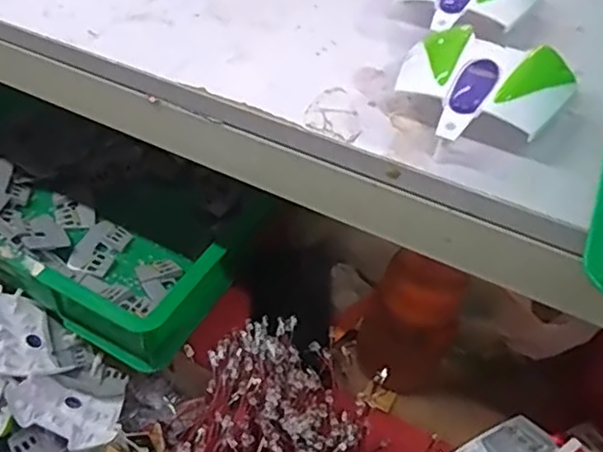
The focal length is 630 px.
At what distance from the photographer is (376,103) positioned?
15.61 inches

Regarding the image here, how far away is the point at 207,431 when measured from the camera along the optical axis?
19.00 inches

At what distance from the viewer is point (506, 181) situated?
35.2cm

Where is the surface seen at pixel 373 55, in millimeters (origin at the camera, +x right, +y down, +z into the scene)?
(47, -115, 439)

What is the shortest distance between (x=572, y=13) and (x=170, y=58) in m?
0.30

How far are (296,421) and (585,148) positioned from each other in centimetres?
26.9

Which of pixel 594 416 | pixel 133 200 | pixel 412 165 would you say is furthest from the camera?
pixel 133 200

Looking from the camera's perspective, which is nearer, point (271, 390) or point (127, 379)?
point (271, 390)

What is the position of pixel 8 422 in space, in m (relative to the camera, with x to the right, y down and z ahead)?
(-0.258, 0.175, 0.516)

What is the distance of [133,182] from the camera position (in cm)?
71.7

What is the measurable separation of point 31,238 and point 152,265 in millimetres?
132

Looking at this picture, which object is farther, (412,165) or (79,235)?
(79,235)

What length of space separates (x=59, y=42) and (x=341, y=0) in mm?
216

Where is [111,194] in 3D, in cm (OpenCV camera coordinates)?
(-22.3, -3.7, 71.2)

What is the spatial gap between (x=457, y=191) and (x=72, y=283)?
1.101 feet

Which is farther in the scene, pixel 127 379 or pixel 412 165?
pixel 127 379

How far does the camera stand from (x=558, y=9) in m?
0.50

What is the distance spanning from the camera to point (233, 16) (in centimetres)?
46.7

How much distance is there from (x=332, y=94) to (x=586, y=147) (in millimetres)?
145

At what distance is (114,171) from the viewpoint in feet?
2.33

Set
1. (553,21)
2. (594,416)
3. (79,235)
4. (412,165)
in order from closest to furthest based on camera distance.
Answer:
1. (412,165)
2. (553,21)
3. (594,416)
4. (79,235)

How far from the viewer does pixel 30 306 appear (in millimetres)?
589

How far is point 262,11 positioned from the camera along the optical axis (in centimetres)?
47.6
